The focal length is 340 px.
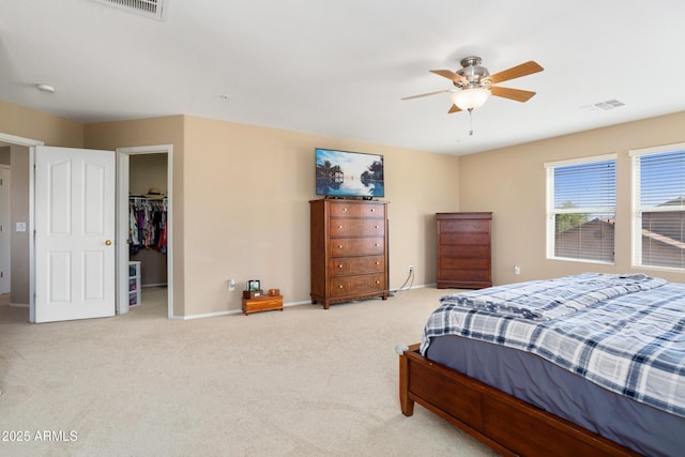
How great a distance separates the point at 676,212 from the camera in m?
4.00

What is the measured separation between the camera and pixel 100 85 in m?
3.18

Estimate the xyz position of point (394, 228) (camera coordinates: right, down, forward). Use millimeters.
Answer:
(880, 0, 5766)

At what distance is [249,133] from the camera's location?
14.7 ft

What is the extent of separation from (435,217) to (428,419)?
457cm

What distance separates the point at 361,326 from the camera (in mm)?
3732

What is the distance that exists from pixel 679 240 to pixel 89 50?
6.22 m

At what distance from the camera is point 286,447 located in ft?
5.74

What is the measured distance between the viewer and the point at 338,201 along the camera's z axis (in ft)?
15.1

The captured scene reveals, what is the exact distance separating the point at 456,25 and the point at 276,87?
5.61 feet

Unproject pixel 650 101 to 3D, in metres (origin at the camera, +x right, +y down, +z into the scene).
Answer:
(3.23, -1.34, 3.57)

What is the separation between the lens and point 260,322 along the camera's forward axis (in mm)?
3926

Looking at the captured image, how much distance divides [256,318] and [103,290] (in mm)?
1896

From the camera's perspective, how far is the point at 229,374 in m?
2.59

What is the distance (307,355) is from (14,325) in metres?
3.43

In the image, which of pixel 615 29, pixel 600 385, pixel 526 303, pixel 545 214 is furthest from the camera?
pixel 545 214

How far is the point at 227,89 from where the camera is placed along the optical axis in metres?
3.32

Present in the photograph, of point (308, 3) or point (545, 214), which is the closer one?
point (308, 3)

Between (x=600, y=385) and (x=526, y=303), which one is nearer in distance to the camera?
(x=600, y=385)

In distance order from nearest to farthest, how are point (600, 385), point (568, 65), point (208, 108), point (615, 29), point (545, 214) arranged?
point (600, 385) < point (615, 29) < point (568, 65) < point (208, 108) < point (545, 214)

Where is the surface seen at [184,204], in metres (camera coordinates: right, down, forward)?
(-1.90, -0.28, 4.10)

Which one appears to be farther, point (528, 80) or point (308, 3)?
point (528, 80)

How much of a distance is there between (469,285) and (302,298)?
2842 mm
